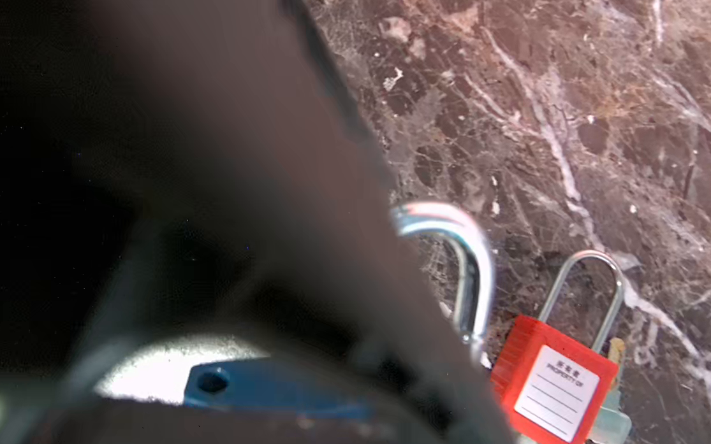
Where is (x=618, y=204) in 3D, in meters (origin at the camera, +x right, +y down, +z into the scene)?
(0.126, -0.010, 0.244)

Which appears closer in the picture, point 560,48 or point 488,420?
point 488,420

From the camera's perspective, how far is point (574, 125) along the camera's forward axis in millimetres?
242

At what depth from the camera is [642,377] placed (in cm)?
24.4

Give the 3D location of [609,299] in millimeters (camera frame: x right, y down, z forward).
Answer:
(119, 33, 241)

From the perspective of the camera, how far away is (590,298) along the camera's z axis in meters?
0.241

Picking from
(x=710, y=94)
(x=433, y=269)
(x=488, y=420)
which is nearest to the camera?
(x=488, y=420)

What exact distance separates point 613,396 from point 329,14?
0.223 metres

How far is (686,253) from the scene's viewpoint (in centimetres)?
24.9

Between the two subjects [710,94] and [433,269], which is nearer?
[433,269]

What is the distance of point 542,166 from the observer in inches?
9.39

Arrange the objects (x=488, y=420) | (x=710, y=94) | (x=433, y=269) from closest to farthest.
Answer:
1. (x=488, y=420)
2. (x=433, y=269)
3. (x=710, y=94)

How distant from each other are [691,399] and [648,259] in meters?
0.064

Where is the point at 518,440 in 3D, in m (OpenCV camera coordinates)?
(0.074, 0.097, 0.234)

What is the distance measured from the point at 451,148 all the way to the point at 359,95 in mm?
53

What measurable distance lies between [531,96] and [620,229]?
75 mm

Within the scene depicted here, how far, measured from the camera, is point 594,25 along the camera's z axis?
24.4 cm

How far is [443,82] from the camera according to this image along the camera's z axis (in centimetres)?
23.1

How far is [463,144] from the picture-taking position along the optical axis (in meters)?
0.232

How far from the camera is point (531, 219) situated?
237mm

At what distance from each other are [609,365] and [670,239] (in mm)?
73

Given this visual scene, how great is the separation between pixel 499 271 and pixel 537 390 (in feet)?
0.167
